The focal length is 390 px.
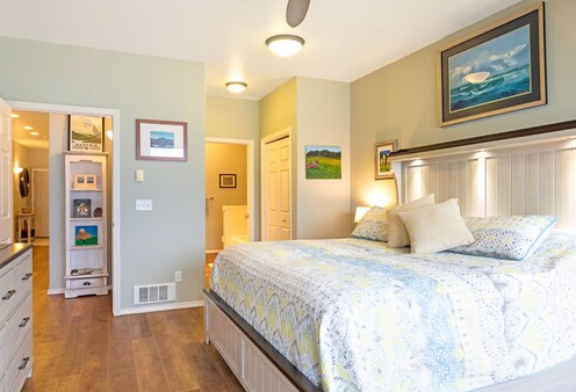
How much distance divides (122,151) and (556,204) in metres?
3.66

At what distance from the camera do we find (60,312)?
154 inches

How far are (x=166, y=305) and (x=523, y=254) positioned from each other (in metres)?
3.25

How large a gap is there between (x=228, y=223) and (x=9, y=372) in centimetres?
616

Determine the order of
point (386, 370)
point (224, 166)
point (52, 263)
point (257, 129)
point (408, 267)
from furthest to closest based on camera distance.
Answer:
point (224, 166) > point (257, 129) > point (52, 263) > point (408, 267) > point (386, 370)

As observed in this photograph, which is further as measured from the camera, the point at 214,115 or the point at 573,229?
the point at 214,115

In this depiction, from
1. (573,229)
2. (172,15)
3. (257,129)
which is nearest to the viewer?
(573,229)

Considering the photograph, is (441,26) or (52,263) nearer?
(441,26)

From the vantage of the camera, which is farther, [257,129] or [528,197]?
[257,129]

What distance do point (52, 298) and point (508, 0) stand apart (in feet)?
17.2

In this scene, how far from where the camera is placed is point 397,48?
382 centimetres

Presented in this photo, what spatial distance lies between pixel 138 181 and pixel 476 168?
3095 mm

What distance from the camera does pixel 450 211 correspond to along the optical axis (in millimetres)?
2703

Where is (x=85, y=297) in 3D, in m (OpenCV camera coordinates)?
(-2.36, 1.19, 4.53)

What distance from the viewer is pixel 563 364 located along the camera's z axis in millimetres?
2051

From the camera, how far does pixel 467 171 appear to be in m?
3.24

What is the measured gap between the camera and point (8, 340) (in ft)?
6.21

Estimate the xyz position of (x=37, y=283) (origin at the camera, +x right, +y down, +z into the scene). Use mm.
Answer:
(-3365, 1179, 5217)

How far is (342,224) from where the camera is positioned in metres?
4.86

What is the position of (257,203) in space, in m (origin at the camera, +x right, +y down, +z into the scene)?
(-0.44, 0.11, 5.64)

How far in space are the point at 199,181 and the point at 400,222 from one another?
7.23ft

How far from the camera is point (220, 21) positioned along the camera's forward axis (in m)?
3.25

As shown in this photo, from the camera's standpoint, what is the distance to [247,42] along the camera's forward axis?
145 inches
